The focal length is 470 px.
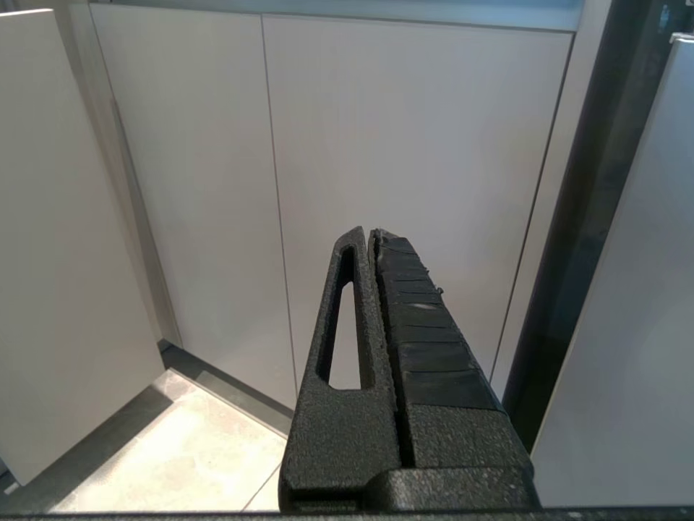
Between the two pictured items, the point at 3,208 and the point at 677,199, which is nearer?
the point at 677,199

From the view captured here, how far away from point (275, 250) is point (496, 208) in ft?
1.05

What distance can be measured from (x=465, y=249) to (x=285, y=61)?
280 millimetres

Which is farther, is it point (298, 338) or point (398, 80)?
point (298, 338)

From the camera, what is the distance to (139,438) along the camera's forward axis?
91.1cm

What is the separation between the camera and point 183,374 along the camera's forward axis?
101.4 centimetres

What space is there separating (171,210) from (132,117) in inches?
5.88

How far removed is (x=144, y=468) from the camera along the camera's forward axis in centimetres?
86.0

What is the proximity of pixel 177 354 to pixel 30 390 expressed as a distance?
15.27 inches

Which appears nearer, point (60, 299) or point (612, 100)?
point (612, 100)

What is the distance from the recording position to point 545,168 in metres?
0.42

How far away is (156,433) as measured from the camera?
0.92 meters

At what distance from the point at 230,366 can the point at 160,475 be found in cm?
23.5

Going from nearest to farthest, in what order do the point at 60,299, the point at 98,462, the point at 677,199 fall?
1. the point at 677,199
2. the point at 60,299
3. the point at 98,462

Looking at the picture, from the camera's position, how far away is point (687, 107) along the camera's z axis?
0.27 metres

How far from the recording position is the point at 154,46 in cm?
58.3

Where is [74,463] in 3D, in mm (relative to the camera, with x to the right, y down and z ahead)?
(-532, 394, 872)

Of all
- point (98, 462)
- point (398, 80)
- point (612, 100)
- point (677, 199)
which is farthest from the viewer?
point (98, 462)

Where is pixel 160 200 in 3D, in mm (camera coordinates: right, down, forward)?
(-303, -97, 739)

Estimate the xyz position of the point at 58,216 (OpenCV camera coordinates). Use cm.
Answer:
(-41.0, -6.2, 64.0)

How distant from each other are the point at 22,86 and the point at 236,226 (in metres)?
0.32

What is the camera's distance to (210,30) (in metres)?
0.53

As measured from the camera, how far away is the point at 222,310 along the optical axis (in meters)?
0.81
